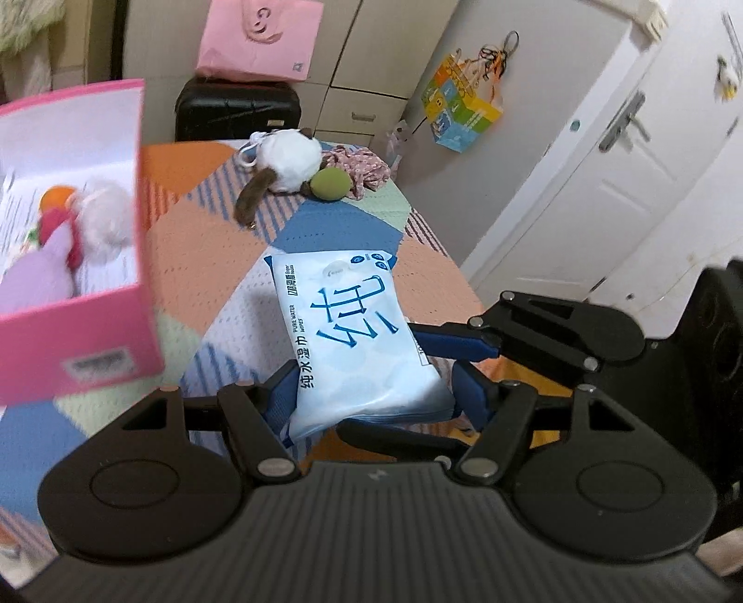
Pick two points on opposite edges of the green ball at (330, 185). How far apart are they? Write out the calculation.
Actual size ≈ 4.0 cm
Edges: (330, 167), (330, 201)
Size in pixels = 201 − 167 = 34 px
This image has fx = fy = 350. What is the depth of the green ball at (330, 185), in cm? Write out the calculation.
Distance = focal length × actual size ÷ size in pixels = 350 × 4.0 ÷ 34 = 41.2 cm
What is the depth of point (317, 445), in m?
0.225
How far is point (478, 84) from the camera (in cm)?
83.2
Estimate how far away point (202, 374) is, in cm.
23.0
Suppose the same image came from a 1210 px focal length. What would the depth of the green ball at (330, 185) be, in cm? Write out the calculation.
Distance = focal length × actual size ÷ size in pixels = 1210 × 4.0 ÷ 34 = 142.4 cm
